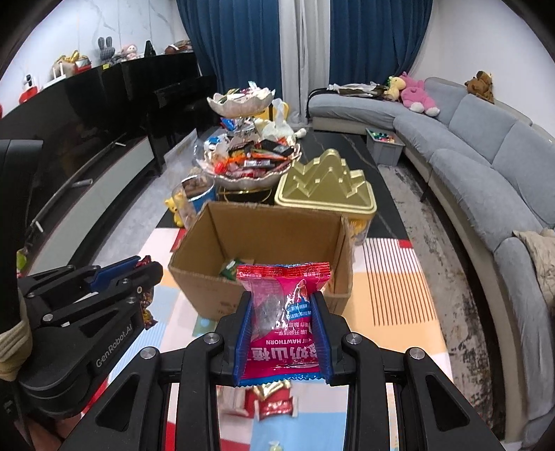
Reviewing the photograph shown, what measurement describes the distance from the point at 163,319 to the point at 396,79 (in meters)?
2.713

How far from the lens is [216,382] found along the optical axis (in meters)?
0.058

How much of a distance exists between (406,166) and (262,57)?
1.860m

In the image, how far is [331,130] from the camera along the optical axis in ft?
5.639

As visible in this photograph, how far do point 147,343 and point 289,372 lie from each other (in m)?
0.367

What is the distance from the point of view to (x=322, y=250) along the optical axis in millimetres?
373

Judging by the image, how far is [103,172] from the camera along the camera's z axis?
3.358 feet

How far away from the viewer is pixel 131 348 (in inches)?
11.62

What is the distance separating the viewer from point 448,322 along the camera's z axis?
24.53 inches

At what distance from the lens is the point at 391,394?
22.2 centimetres

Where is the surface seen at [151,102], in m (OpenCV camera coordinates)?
(-0.944, -0.941, 1.237)

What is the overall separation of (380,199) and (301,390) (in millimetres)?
532

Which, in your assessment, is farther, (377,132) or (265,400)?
(377,132)

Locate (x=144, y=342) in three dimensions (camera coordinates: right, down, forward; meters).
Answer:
(-0.255, 0.215, 0.310)

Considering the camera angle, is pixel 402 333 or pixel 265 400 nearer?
pixel 265 400

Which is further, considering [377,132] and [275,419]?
[377,132]

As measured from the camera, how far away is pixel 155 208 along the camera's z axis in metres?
1.306
